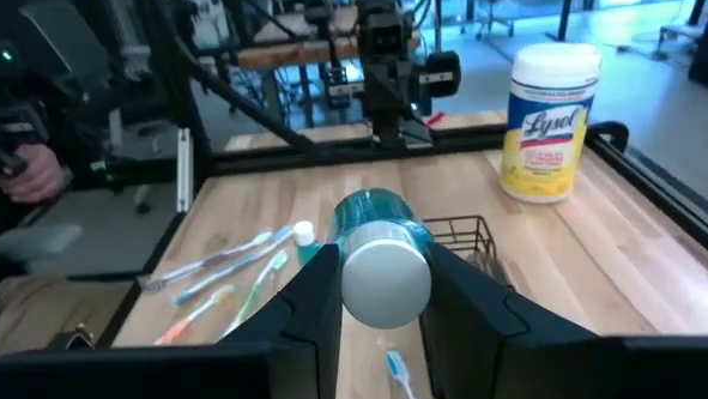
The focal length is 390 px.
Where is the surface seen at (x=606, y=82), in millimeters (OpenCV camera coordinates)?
(1945, -904, 2988)

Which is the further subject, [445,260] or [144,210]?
[144,210]

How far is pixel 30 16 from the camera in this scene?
1.747 metres

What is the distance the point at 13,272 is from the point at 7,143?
0.384m

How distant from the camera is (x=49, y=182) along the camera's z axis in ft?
2.091

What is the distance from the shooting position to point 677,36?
3410mm

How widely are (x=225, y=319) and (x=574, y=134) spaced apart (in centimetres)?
50.3

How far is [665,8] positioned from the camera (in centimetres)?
420.2

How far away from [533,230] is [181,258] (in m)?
0.500

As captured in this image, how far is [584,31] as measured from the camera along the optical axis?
155.26 inches

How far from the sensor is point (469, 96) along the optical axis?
3.033 meters

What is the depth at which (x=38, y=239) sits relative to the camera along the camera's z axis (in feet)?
2.712

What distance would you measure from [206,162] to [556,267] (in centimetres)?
60.9

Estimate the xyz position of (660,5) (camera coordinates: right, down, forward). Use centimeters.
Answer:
(340.1, -215.1, 430.1)

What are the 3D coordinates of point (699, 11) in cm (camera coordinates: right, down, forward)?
(310.2, -169.0, 349.8)

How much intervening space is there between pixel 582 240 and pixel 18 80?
873mm

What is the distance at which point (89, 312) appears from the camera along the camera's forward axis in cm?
53.4

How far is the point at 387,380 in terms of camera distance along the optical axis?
378 millimetres

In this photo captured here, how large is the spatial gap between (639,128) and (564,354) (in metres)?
2.931

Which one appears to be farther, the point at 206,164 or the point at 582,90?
the point at 206,164

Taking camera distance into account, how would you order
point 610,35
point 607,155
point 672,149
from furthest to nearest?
1. point 610,35
2. point 672,149
3. point 607,155

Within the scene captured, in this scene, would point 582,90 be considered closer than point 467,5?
Yes

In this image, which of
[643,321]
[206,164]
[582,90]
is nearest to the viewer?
[643,321]
